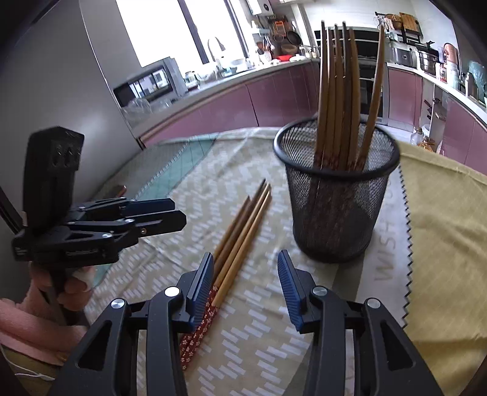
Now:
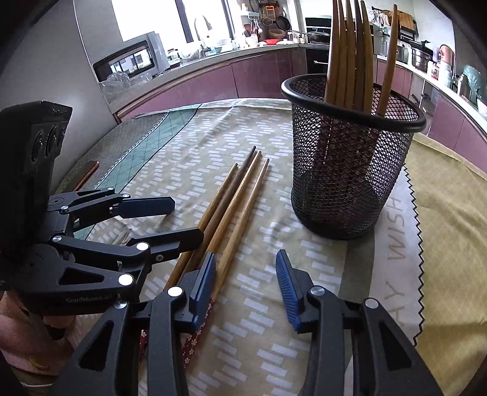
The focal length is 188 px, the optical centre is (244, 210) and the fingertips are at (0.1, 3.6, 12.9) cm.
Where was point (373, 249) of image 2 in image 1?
[361, 271]
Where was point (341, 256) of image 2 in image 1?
[330, 278]
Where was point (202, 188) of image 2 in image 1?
[219, 218]
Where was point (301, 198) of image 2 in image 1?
[299, 228]
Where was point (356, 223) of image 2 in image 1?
[344, 248]
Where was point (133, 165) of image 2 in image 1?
[158, 193]
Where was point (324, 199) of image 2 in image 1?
[317, 229]
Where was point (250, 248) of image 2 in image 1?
[255, 270]
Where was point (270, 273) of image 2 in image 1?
[270, 289]
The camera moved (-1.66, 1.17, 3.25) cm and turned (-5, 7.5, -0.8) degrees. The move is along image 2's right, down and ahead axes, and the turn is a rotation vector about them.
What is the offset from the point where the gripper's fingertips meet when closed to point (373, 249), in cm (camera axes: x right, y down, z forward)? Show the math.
Same point in image 1: (361, 271)
Lens distortion: noticeable, but triangulation still works here
Without the rotation = (361, 271) rotated by (5, -7.5, 0.8) degrees = (326, 251)
Shift in x = 326 - 373 = -47 px
Pixels from centre = 326 - 244 = 82 px
Depth = (focal length × move right - pixels from centre × move ahead) / shift = (188 × (-1.66) - 82 × 3.25) / (-47) = (-312.08 - 266.5) / (-47) = -578.58 / (-47) = 12.3 cm
Right of the camera ≈ 10.4 cm
Down from the camera ≈ 3.1 cm
From the fingertips = (right, down, depth) - fingertips = (10.4, 3.1, 12.3) - (0.1, 3.6, 12.9) = (10.3, -0.5, -0.6) cm
Between the fingers? no
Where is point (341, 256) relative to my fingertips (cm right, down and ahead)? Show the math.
Same point in image 1: (330, 278)
Lens distortion: noticeable, but triangulation still works here
Without the rotation = (330, 278) rotated by (5, -7.5, 0.8) degrees = (299, 258)
Shift in x = 299 - 341 = -42 px
Pixels from centre = 299 - 244 = 55 px
Depth = (focal length × move right - pixels from centre × move ahead) / shift = (188 × (-1.66) - 55 × 3.25) / (-42) = (-312.08 - 178.75) / (-42) = -490.83 / (-42) = 11.7 cm
Right of the camera ≈ 6.8 cm
Down from the camera ≈ 3.2 cm
From the fingertips = (right, down, depth) - fingertips = (6.8, 3.2, 11.7) - (0.1, 3.6, 12.9) = (6.7, -0.4, -1.2) cm
Between the fingers? no
